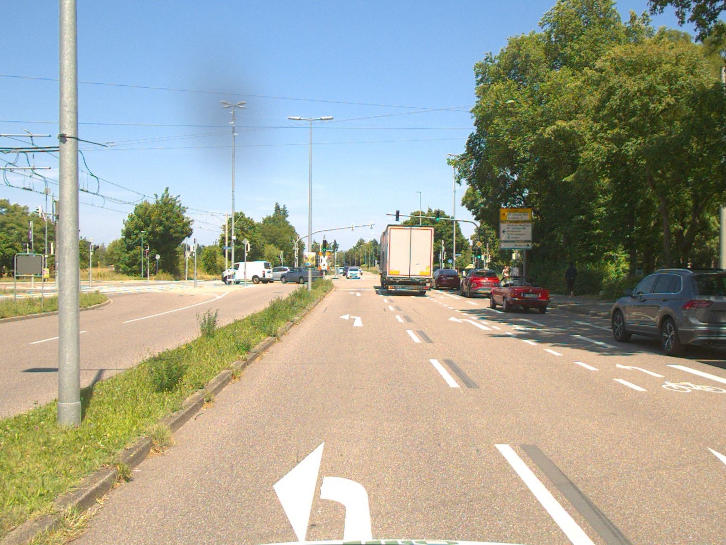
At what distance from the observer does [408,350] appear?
13.9 meters

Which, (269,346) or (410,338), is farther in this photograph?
(410,338)

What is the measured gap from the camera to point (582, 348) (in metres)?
14.9

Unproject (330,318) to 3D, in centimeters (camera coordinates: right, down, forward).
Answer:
(-102, 134, 2261)

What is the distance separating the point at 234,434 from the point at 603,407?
4257 mm

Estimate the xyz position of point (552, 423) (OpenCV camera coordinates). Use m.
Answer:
(1.95, 1.47, 7.53)

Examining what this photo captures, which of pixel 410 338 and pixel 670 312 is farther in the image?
pixel 410 338

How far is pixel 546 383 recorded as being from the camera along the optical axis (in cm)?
1007

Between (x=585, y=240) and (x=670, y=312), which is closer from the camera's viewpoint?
(x=670, y=312)

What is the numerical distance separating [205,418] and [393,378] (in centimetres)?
356

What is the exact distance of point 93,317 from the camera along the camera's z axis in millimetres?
23522

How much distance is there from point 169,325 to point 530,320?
36.0 ft

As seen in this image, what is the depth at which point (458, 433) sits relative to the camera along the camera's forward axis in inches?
271

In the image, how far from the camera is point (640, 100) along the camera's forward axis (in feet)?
95.4

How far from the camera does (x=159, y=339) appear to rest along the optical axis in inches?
620

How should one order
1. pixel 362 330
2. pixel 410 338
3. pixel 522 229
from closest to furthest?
pixel 410 338 → pixel 362 330 → pixel 522 229

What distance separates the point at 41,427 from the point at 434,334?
1236 centimetres

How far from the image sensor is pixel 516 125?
1691 inches

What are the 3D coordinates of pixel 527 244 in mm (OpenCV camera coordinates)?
(11668, -1888, 51781)

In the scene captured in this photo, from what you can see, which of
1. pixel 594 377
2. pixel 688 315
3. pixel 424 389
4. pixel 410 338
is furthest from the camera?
pixel 410 338

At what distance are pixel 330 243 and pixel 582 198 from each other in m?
18.4

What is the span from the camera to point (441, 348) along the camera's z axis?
47.3 feet

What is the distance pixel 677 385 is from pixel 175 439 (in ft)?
23.0
